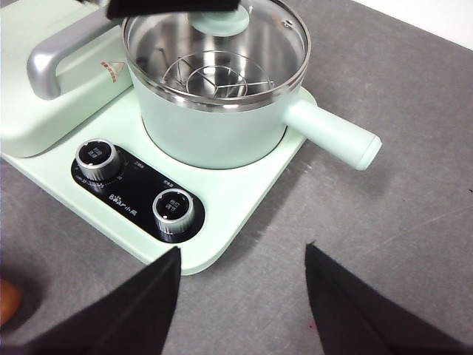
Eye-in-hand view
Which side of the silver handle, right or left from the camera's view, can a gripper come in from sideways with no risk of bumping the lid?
left
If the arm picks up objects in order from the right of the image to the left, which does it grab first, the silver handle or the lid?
the lid
